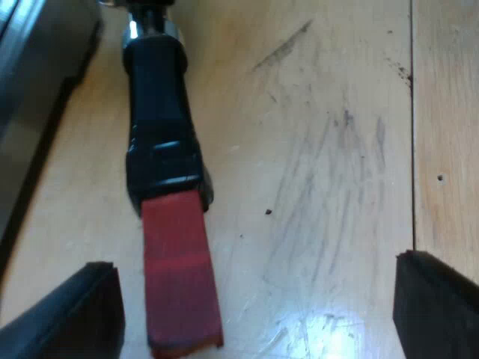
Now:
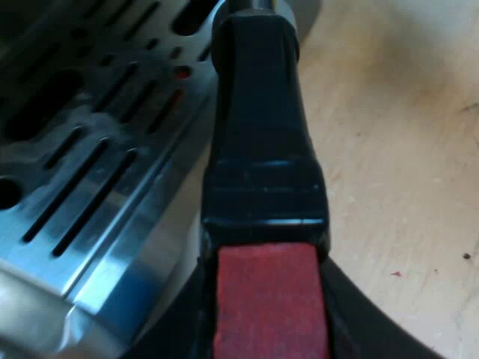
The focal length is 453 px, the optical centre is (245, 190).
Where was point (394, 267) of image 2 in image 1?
hidden
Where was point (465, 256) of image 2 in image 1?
[267, 212]
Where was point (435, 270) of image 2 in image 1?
[241, 235]
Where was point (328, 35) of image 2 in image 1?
[118, 31]
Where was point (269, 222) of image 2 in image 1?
moved
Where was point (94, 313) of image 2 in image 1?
out of view
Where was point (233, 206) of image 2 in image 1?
moved
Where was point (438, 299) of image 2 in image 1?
[246, 261]
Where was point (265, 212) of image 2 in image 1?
moved
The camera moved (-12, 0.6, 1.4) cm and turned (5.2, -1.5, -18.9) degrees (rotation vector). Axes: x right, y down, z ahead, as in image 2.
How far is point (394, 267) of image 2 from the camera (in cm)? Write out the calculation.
In image 1: hidden, so can't triangulate
Estimated depth ≈ 26.6 cm
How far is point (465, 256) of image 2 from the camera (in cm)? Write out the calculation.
In image 1: (267, 212)
Lens distortion: small
With the camera's turn undone = (267, 212) rotated by (-5.2, 1.5, 18.9) degrees = (264, 261)
Disparity in x = 264 - 465 = -201 px
Pixels from centre = 264 - 245 = 19 px
Depth = (focal length × move right - pixels from centre × move ahead) / disparity = (453 × (-12) - 19 × 1.4) / (-201) = (-5436 - 26.6) / (-201) = -5462.6 / (-201) = 27.2 cm
